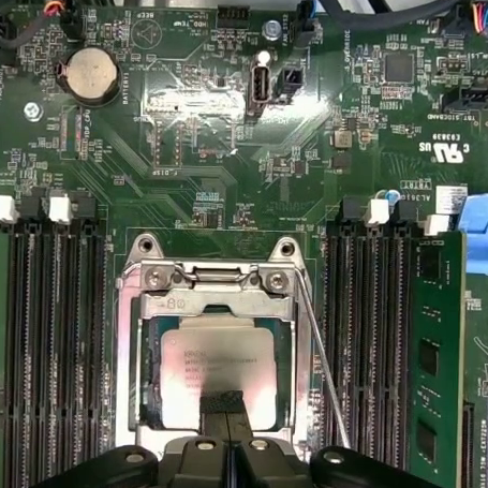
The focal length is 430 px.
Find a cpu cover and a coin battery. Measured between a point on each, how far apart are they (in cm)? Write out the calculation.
Cpu cover: at (211, 297), depth ≈ 16.2 cm
Coin battery: at (91, 74), depth ≈ 16.3 cm
Difference in the image plane ≈ 9.7 cm
Depth difference = 16.3 - 16.2 = 0.1 cm
Total distance = √(difference in the image plane² + depth difference²) = √(9.7² + 0.1²) = 9.7 cm
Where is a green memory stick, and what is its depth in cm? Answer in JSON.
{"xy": [442, 343], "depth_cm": 14.5}
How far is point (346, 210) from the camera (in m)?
0.150
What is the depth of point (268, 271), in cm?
16.3
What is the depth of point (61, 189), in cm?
16.8
